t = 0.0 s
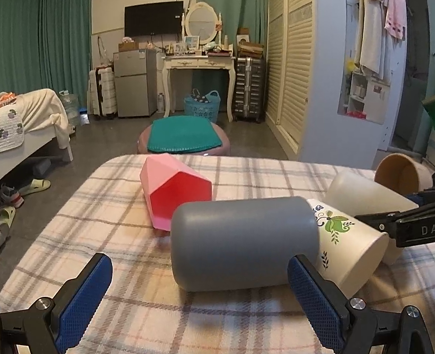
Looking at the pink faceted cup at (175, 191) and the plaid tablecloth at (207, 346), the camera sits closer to the plaid tablecloth.
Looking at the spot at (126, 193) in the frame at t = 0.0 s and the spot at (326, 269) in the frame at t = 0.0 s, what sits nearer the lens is the spot at (326, 269) in the frame at t = 0.0 s.
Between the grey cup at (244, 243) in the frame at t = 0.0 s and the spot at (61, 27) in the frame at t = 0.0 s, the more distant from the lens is the spot at (61, 27) in the frame at t = 0.0 s.
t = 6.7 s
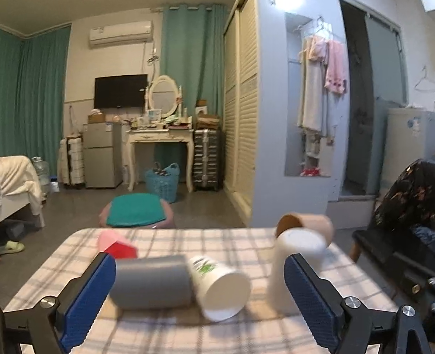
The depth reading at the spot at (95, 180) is 254.0 cm.
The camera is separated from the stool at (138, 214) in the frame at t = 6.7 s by 69.1 cm.
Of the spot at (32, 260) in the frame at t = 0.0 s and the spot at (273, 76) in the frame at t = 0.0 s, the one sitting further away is the spot at (273, 76) in the frame at t = 0.0 s.
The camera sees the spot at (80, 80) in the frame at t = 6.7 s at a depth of 256.3 cm.
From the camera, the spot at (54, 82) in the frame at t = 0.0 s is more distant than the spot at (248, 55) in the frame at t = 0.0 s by 47.9 cm.
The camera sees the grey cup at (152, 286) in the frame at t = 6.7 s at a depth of 23.7 cm.
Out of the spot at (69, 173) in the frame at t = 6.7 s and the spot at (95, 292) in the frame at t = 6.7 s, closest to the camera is the spot at (95, 292) in the frame at t = 6.7 s.
